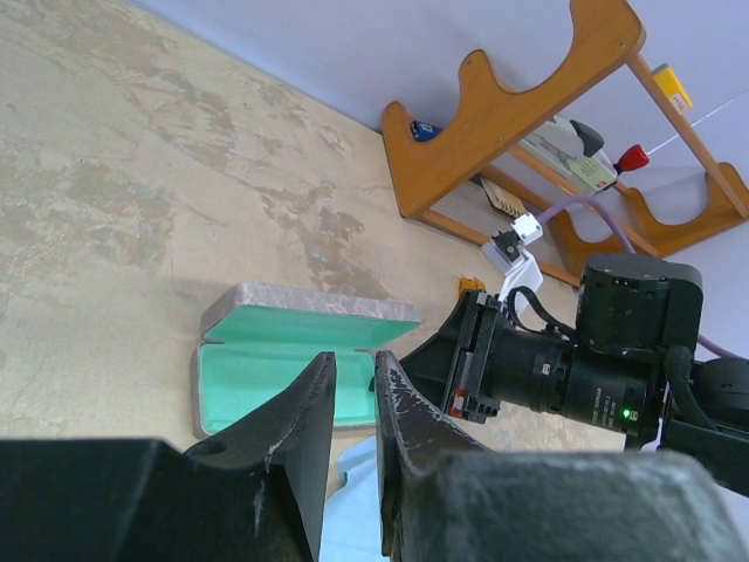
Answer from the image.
**Question:** In the direction the gripper is pointing, how far off is the light blue cloth at 352,508? Answer in cm.
**Answer:** 2.6

**Question:** Find the left/right offset of the light blue cloth at 352,508 relative to the tips of the gripper. Answer in cm. Positive means right.
**Answer:** -1.3

